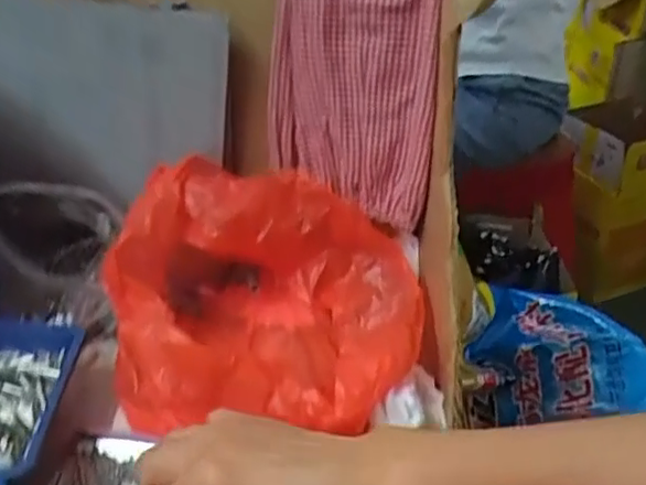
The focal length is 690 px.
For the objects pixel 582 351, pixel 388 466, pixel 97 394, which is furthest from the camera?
pixel 582 351

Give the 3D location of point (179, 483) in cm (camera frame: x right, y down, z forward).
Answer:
(-6.3, 10.5, 30.1)

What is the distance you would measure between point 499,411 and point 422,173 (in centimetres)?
49.3

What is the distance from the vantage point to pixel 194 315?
21.02 inches

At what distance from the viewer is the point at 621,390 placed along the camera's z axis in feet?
2.568

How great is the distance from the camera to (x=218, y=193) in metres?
0.478

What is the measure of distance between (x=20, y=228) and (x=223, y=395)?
256mm

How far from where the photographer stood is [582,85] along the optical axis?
1.999m

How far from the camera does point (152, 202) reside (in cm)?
45.7

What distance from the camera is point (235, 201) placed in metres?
0.474

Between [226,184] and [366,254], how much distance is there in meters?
0.114

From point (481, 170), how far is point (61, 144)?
2.568 ft

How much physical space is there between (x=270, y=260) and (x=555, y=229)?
1059 millimetres

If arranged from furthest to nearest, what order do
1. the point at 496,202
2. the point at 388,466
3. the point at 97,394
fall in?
the point at 496,202
the point at 97,394
the point at 388,466

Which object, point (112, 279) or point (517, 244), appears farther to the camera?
point (517, 244)

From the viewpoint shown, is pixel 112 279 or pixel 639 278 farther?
pixel 639 278

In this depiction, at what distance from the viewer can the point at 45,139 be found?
523 millimetres

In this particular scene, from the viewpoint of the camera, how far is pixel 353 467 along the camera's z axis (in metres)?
0.295

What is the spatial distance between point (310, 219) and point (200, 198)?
79 mm

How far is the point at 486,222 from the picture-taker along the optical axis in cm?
113.7

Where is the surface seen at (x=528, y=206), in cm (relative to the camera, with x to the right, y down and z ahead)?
(39.7, -6.9, 132.8)

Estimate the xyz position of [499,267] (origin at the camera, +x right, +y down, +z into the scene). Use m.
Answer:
(0.273, 0.038, 1.061)

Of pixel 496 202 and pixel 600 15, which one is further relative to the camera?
pixel 600 15
